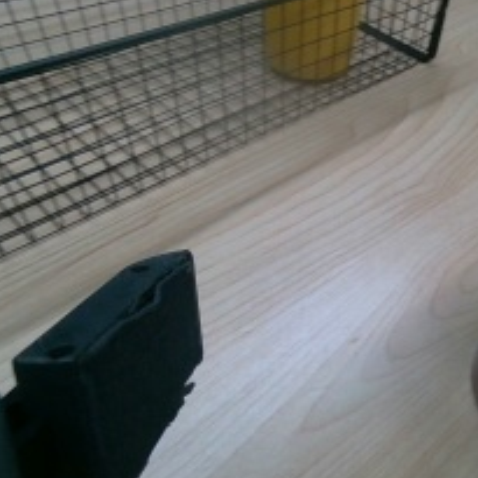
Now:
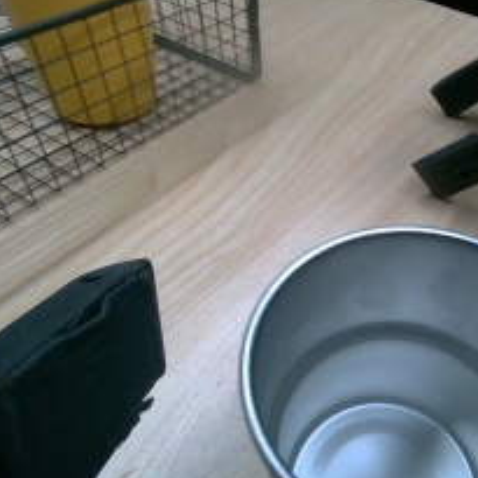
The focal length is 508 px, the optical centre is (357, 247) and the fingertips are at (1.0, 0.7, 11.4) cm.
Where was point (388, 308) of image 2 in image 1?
out of view
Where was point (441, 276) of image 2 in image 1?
out of view
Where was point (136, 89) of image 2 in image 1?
[338, 56]
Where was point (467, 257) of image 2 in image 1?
out of view
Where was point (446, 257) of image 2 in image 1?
out of view
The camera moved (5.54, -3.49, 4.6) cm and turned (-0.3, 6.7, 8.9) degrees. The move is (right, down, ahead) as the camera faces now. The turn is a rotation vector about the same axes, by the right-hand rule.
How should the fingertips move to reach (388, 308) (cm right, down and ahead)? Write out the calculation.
Match in image 1: out of view, so can't triangulate
Estimated depth ≈ 15.2 cm
Right of the camera = (x − centre x) × depth / focal length = (388 − 357) × 15.2 / 508 = 0.9 cm
Down from the camera = (y − centre y) × depth / focal length = (308 − 247) × 15.2 / 508 = 1.8 cm
From the fingertips = (right, down, depth) − fingertips = (0.9, 1.8, 15.2) − (1.0, 0.7, 11.4) = (-0.1, 1.1, 3.8) cm
Between the fingers? no
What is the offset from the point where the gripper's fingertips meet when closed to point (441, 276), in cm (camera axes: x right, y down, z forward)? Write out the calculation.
Match in image 1: out of view, so can't triangulate
Estimated depth ≈ 14.1 cm
Right of the camera = (x − centre x) × depth / focal length = (441 − 357) × 14.1 / 508 = 2.3 cm
Down from the camera = (y − centre y) × depth / focal length = (276 − 247) × 14.1 / 508 = 0.8 cm
From the fingertips = (right, down, depth) − fingertips = (2.3, 0.8, 14.1) − (1.0, 0.7, 11.4) = (1.3, 0.1, 2.7) cm
Between the fingers? no
